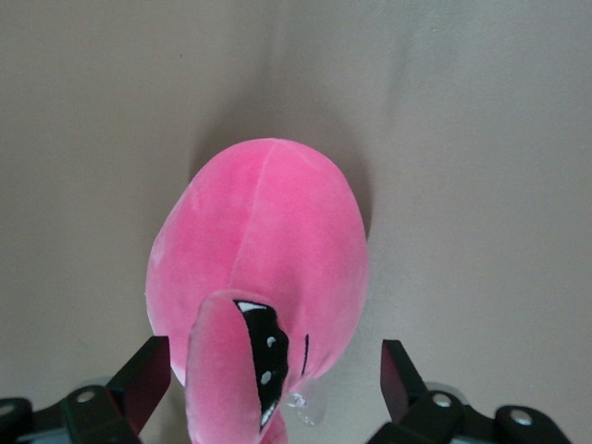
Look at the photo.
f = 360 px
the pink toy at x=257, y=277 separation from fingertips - 3.9 cm
